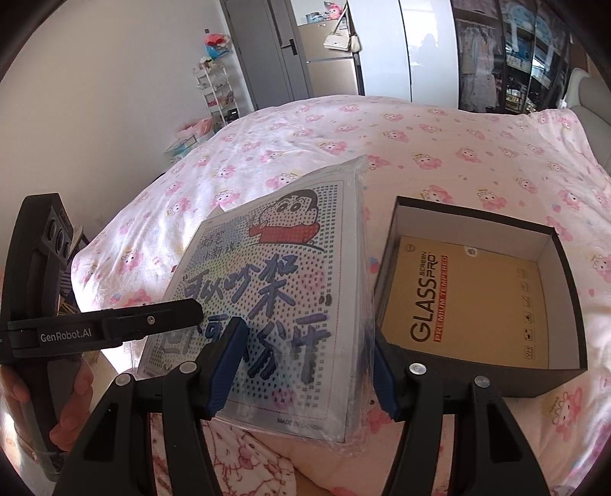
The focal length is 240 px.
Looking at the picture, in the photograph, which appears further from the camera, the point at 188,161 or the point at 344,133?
the point at 188,161

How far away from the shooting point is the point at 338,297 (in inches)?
4.13

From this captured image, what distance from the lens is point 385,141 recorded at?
0.606 metres

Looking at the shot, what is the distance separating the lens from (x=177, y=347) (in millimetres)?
138

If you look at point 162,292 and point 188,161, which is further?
point 188,161

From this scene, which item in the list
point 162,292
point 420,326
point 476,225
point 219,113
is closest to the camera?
point 420,326

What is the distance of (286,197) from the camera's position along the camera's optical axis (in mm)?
167

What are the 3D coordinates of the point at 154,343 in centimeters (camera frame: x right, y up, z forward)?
(-11.5, -6.4, 15.1)

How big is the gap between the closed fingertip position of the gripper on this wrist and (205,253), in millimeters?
109

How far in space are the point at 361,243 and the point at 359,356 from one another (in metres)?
0.056

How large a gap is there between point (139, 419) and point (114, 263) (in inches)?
24.60

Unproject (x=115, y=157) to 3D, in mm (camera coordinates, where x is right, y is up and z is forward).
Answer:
(-1631, 918, 1428)

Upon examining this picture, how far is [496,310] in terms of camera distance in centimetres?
23.5

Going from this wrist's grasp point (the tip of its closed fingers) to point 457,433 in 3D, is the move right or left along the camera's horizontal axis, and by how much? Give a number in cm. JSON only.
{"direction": "right", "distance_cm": 5.2}

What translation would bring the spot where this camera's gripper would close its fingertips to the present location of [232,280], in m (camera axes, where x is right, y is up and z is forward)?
(-0.046, 0.024, 0.019)

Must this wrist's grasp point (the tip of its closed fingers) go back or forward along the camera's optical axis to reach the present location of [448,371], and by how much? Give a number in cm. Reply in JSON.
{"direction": "forward", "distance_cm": 3.7}

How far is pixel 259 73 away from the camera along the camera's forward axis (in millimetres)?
2101

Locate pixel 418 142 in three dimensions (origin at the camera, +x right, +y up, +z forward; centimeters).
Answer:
(35.2, 36.2, 58.3)

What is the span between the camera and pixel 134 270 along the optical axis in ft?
1.506

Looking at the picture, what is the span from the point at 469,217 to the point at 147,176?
2387mm

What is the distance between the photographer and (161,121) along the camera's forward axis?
1.669m

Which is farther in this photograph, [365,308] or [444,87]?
[444,87]

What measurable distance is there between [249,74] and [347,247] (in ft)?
10.268

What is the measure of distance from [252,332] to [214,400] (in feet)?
0.177

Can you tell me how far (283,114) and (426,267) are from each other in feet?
3.470

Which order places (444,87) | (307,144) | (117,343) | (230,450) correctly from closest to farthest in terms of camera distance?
(117,343)
(230,450)
(307,144)
(444,87)

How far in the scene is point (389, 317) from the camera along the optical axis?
27.7 centimetres
